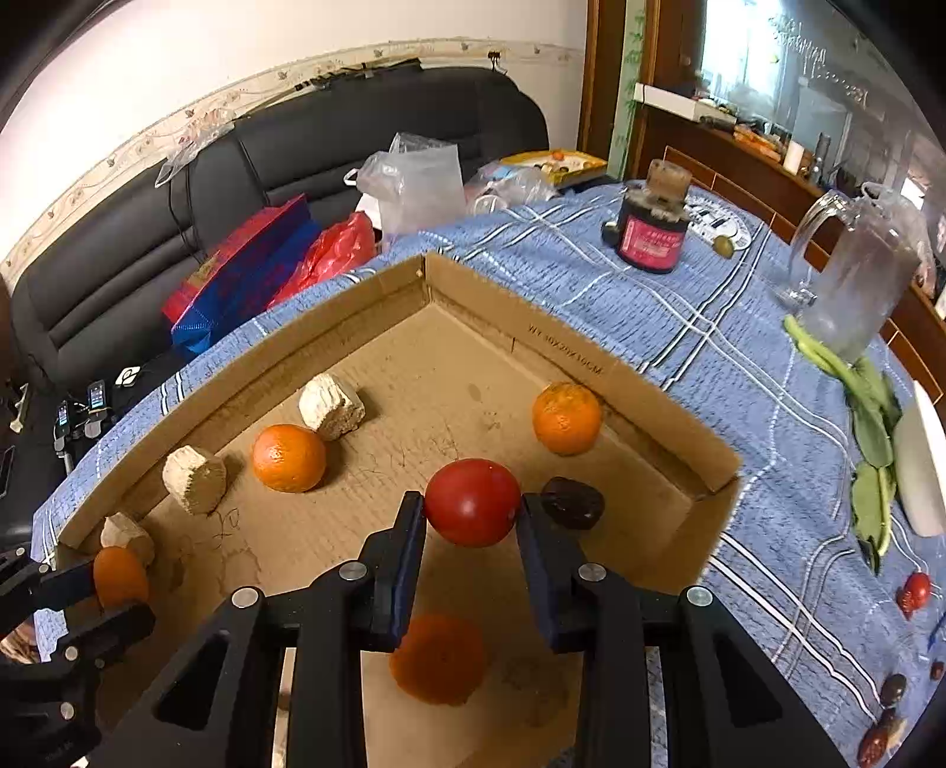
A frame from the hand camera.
For this image, determine the depth of the shallow cardboard box at <448, 358>. Use inches. Format: JSON -> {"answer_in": 7.8}
For a two-finger grasp, how wide is the red tomato at <471, 500>, in inches? Format: JSON -> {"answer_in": 1.2}
